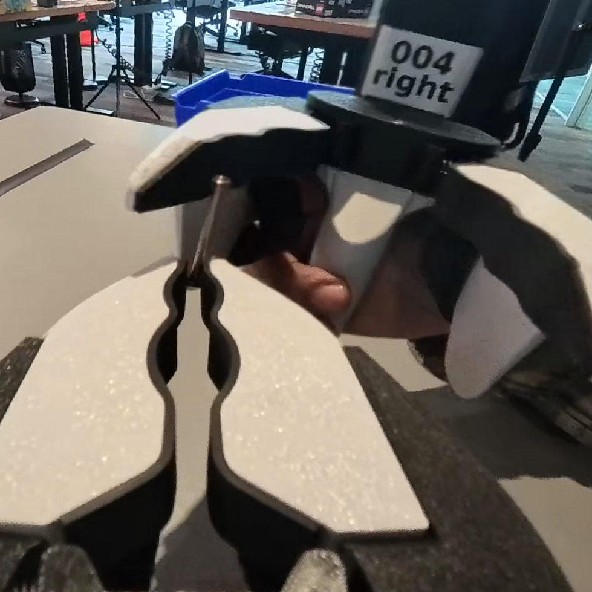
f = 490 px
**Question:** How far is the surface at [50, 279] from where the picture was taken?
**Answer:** Judging by eye, the surface at [50, 279] is 379 millimetres from the camera.

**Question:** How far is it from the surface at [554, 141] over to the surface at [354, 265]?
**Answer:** A string stretched from the surface at [554, 141] to the surface at [354, 265] would measure 4781 millimetres.

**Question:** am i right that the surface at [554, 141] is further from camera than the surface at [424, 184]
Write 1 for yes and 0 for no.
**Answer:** 1

